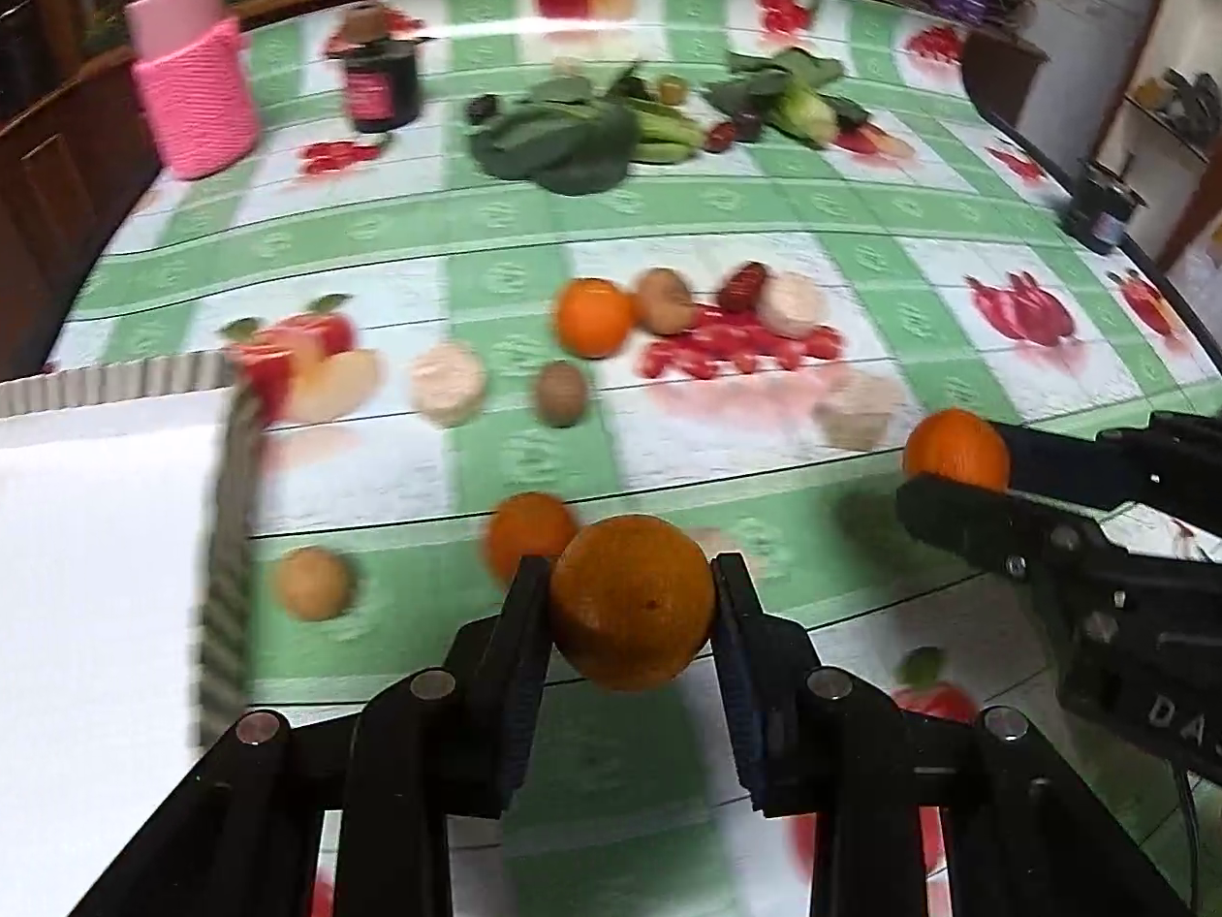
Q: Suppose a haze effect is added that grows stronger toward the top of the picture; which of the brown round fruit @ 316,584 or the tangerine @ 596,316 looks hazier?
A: The tangerine.
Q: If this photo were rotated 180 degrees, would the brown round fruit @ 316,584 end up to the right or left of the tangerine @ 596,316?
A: Right.
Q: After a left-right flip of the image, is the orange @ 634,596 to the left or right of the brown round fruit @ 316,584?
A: Left.
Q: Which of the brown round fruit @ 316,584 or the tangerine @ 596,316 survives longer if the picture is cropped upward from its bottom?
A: The tangerine.
